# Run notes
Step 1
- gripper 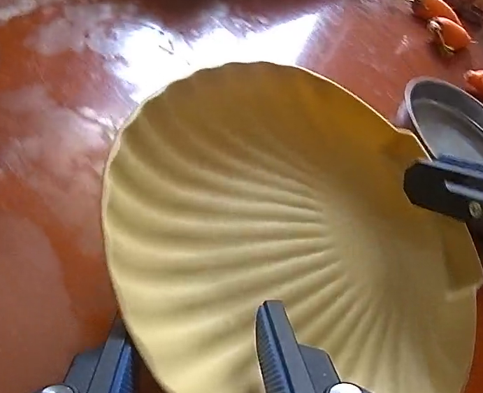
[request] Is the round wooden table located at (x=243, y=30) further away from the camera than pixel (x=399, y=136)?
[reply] yes
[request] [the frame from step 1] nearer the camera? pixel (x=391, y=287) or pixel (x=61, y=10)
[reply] pixel (x=391, y=287)
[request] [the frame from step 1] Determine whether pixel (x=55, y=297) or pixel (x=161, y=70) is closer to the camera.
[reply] pixel (x=55, y=297)
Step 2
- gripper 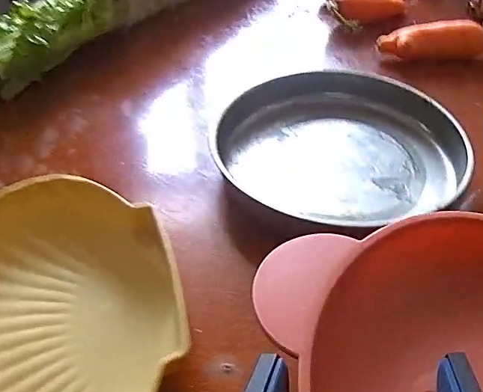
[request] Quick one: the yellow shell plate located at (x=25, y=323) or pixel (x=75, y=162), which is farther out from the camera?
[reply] pixel (x=75, y=162)
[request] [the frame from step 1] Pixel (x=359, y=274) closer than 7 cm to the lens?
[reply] no
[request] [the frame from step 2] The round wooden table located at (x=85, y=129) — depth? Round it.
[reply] 29 cm
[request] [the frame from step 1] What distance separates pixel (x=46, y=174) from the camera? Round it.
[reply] 16 cm
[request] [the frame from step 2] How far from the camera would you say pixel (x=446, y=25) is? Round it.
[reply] 33 cm
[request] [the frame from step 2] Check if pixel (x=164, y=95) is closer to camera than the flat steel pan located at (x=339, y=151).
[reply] no
